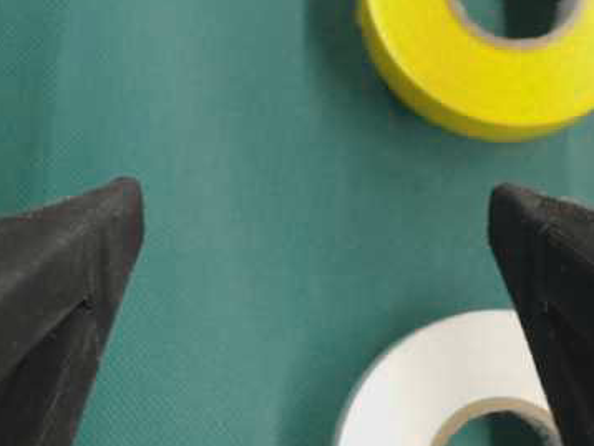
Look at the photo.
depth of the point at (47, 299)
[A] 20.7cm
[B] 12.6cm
B
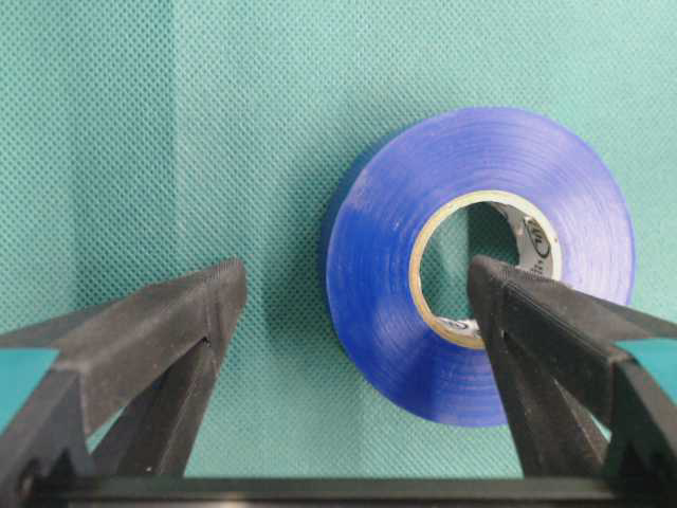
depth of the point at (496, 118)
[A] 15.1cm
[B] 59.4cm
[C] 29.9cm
A
